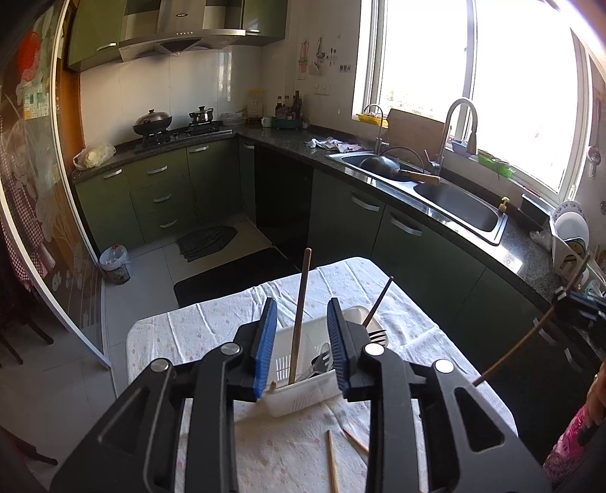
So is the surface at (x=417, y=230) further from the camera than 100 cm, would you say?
no

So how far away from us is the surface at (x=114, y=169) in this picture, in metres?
Somewhere near 1.114 m.

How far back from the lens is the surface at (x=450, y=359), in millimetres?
The camera is 350 mm from the surface at (x=450, y=359).

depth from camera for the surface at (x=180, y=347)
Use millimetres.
About 353 mm from the camera.

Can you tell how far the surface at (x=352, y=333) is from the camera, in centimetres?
Its depth is about 9.0 cm.

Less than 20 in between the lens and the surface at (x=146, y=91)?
no

